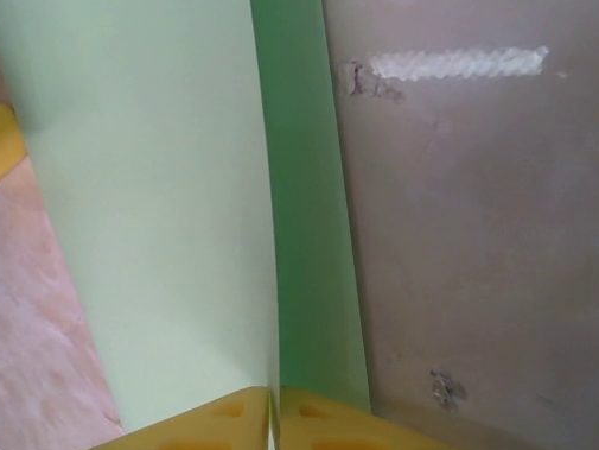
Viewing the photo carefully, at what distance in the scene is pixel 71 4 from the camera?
0.100 meters

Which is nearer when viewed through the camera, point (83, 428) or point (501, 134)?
point (501, 134)

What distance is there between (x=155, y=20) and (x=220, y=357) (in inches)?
2.92

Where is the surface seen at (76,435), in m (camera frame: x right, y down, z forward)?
(-0.089, 0.084, 0.179)

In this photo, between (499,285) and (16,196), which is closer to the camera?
(499,285)

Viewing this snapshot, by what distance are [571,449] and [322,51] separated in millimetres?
74

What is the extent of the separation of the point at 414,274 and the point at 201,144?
0.048 meters

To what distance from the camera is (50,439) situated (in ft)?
0.643

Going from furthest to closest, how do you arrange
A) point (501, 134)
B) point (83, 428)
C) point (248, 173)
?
1. point (83, 428)
2. point (248, 173)
3. point (501, 134)

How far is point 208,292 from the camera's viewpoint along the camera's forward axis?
0.343 ft

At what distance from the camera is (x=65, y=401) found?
0.572 ft

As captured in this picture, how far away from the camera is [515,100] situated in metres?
0.064

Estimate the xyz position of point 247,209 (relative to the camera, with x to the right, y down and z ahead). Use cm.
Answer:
(-1.0, -0.3, 9.2)

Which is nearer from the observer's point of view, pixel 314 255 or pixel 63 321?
pixel 314 255

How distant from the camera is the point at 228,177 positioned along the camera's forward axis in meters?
0.092

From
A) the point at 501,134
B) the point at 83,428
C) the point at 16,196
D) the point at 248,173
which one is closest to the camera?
the point at 501,134

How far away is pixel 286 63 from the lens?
7.8 centimetres

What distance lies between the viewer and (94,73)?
0.102m

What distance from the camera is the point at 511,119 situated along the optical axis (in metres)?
0.065

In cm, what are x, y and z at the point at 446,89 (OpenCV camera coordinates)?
(2.1, -1.9, 6.8)

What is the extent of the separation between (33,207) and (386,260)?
0.117m
